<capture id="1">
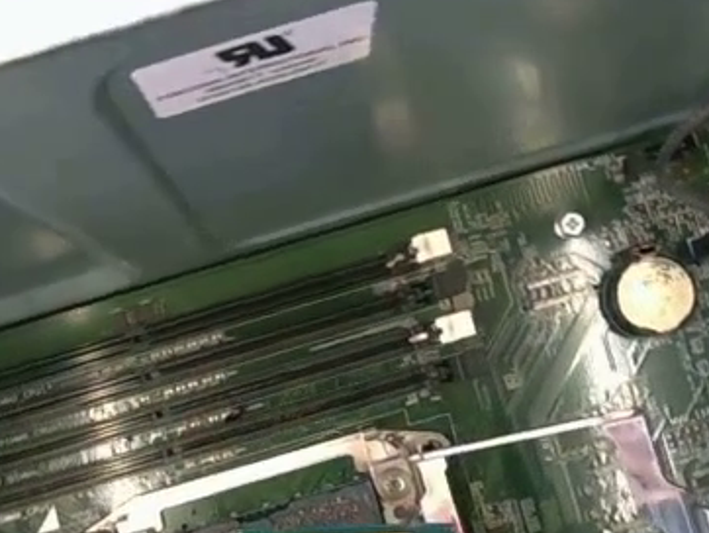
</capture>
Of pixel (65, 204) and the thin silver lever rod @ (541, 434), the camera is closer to pixel (65, 204).
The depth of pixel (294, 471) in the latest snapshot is 7.8 inches.
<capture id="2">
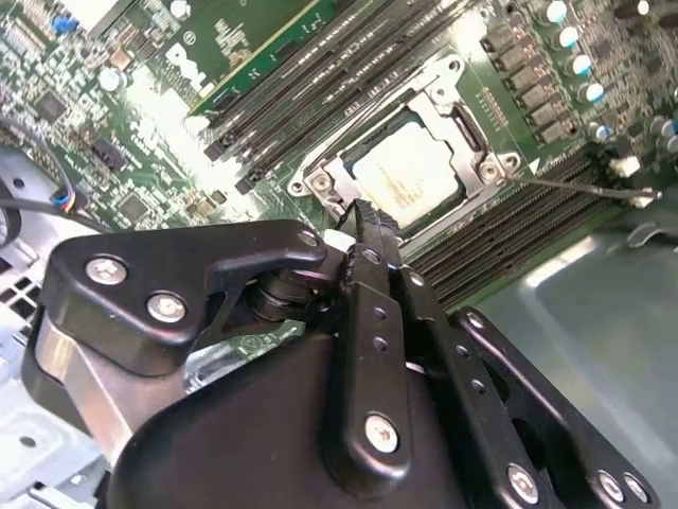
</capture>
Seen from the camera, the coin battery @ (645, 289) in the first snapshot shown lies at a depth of 8.1 inches.
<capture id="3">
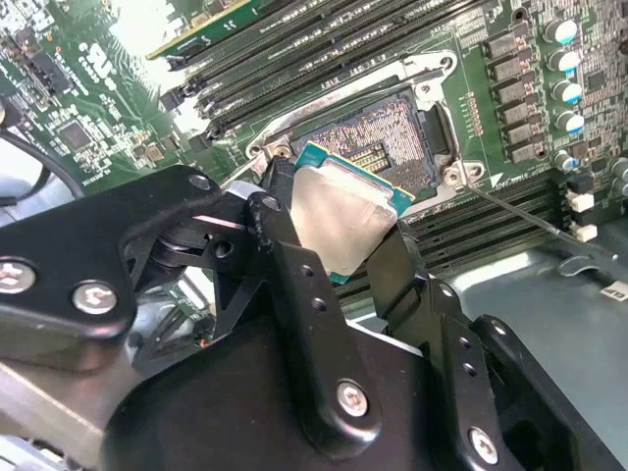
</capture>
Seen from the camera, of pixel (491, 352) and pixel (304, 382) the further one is pixel (491, 352).
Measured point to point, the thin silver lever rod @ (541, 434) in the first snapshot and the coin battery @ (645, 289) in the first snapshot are 1.8 inches apart.
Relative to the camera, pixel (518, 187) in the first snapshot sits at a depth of 8.4 inches.
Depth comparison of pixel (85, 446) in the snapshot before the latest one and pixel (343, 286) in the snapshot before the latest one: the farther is pixel (85, 446) in the snapshot before the latest one.
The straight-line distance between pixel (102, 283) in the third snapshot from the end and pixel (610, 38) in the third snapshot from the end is 5.1 inches.
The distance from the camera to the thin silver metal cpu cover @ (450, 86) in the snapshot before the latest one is 7.6 inches.
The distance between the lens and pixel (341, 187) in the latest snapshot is 5.5 inches.
